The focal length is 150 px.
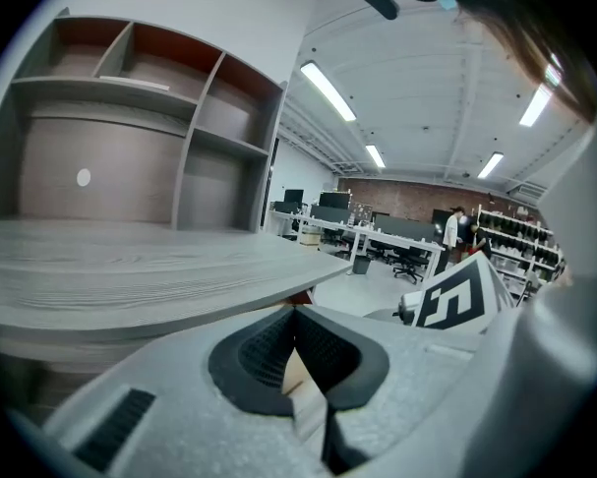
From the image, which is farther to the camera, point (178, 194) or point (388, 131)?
point (388, 131)

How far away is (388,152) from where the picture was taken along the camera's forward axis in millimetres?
3262

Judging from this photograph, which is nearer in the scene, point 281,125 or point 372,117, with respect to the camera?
point 372,117

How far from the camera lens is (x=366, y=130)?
2.621 m

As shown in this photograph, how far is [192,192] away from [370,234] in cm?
218.6

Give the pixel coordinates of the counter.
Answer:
(155, 270)

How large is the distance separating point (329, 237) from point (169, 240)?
484.2cm

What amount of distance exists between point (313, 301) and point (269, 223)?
12.401 ft

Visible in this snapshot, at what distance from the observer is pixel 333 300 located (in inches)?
61.75

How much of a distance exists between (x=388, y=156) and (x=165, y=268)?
490.7 centimetres

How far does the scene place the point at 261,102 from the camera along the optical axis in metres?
0.467

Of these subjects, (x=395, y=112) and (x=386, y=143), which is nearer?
(x=395, y=112)

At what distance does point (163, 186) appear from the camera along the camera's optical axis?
34.2 centimetres

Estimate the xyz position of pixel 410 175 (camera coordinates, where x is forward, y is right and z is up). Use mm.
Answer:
(3771, 3506, 1935)

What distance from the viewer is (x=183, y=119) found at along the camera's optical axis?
0.304 meters

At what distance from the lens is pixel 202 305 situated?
0.365ft

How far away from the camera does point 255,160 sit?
0.491 meters

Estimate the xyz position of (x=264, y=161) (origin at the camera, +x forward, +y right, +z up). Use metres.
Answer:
(0.465, -0.118, 0.266)
